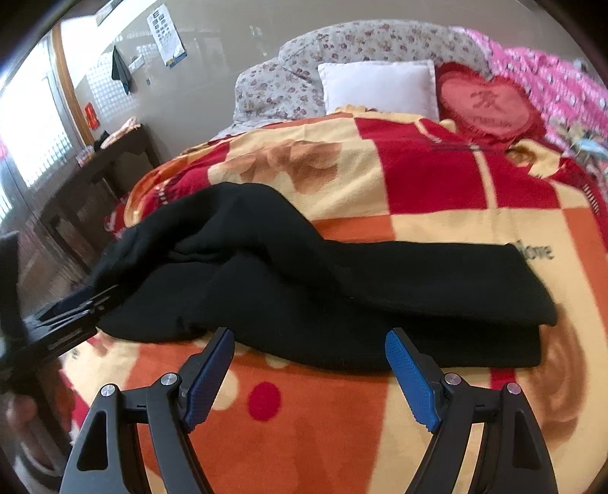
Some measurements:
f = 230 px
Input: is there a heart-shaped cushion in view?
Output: yes, a red one
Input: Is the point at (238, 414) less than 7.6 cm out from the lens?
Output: Nope.
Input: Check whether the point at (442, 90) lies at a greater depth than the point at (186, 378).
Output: Yep.
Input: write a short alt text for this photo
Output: a gripper with two blue-padded fingers reaches toward a folded black garment on a bed with a colorful blanket.
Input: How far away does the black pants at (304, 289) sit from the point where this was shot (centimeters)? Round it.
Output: 19 cm.
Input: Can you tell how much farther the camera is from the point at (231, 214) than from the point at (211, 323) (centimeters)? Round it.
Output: 5 cm.
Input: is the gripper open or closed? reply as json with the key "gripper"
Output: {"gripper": "open"}
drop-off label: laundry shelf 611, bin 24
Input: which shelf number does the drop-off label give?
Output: the label says it goes on laundry shelf 611.
